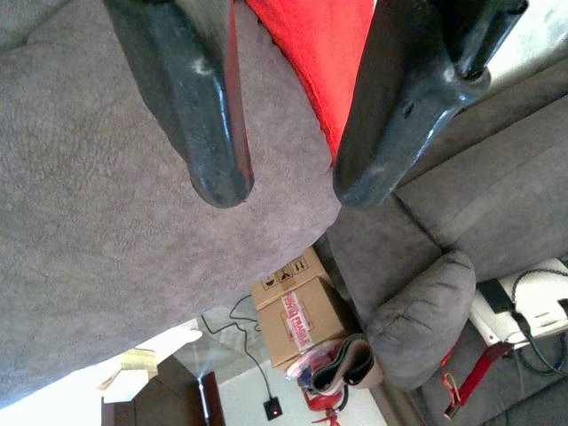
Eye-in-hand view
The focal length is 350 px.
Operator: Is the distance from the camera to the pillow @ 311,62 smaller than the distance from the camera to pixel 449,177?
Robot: yes
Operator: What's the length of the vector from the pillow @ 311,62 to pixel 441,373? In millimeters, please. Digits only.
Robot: 1021
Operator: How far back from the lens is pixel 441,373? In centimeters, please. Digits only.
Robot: 99.3
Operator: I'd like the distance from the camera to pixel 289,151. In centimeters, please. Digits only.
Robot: 27.2
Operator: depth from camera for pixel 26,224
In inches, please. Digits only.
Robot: 9.3
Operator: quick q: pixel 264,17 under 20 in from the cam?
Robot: yes
